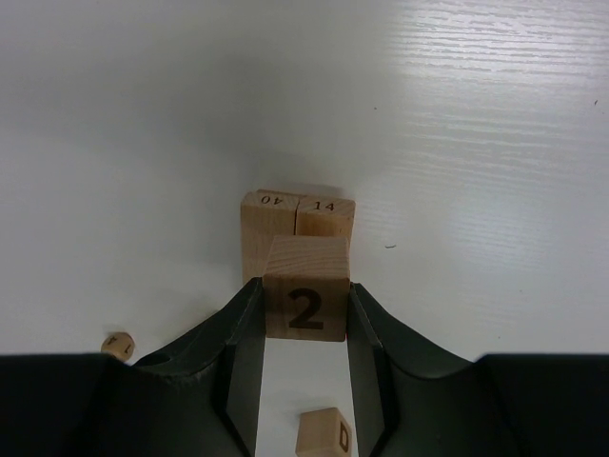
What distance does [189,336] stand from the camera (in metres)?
0.09

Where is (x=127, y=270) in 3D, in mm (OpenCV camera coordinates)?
(-111, 23, 226)

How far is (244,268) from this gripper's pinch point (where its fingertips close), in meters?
0.04

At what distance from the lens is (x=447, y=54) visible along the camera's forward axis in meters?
0.15

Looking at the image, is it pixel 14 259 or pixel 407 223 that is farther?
pixel 14 259

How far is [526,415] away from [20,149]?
0.792 ft

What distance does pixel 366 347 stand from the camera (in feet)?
0.29

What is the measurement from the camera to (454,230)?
7.36 inches

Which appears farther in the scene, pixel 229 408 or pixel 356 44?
pixel 356 44

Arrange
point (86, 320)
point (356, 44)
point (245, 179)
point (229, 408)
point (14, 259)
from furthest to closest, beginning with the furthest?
point (86, 320) → point (14, 259) → point (245, 179) → point (356, 44) → point (229, 408)

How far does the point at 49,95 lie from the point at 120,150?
3.9 cm

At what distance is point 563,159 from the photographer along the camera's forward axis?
6.43 inches

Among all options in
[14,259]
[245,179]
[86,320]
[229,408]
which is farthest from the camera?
[86,320]

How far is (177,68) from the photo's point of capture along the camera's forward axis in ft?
0.53

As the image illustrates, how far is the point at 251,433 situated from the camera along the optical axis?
108mm

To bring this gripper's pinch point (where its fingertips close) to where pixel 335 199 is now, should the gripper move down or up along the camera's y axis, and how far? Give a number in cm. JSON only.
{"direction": "up", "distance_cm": 3.7}

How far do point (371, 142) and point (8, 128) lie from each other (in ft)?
0.60

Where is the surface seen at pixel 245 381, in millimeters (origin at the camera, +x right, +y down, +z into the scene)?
(-17, 38, 96)

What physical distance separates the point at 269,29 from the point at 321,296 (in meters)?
0.11

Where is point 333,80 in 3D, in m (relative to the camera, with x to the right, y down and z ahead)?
(0.009, -0.065, 0.158)

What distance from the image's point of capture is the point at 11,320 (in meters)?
0.26

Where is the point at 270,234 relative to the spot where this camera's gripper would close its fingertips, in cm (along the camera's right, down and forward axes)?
(-1.6, -2.1, 2.0)

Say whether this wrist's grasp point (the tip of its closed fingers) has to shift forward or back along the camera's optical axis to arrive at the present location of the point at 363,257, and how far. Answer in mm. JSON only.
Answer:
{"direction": "forward", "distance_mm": 53}

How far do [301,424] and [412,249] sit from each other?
0.16 metres

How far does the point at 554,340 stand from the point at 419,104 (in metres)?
0.16

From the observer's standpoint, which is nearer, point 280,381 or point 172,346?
point 172,346

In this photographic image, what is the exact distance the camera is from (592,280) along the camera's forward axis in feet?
0.63
